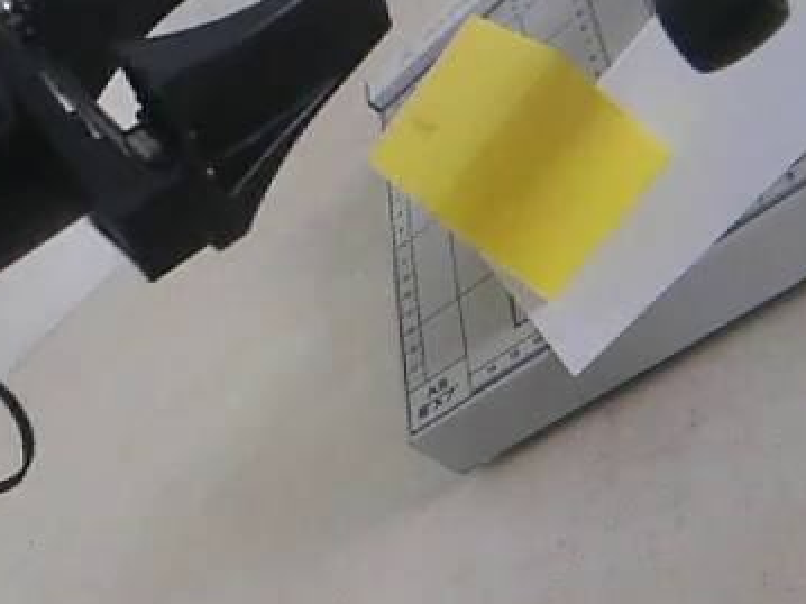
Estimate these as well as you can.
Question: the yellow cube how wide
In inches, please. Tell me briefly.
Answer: My estimate is 3.3 inches.

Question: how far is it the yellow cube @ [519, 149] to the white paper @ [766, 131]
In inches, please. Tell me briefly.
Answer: About 2.8 inches.

